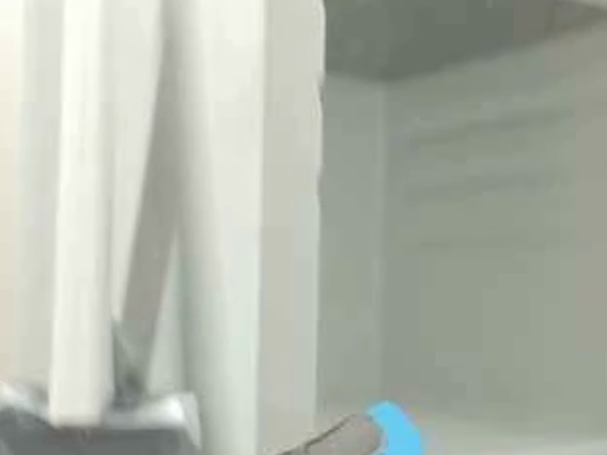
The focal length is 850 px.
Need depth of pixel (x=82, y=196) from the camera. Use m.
approximately 0.372 m

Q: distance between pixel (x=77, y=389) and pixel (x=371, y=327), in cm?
approximately 45.6 cm

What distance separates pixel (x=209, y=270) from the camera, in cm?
approximately 41.8 cm

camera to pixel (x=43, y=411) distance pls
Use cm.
approximately 35.1 cm

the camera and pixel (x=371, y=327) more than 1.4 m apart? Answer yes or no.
no

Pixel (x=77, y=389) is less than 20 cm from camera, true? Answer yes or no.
no

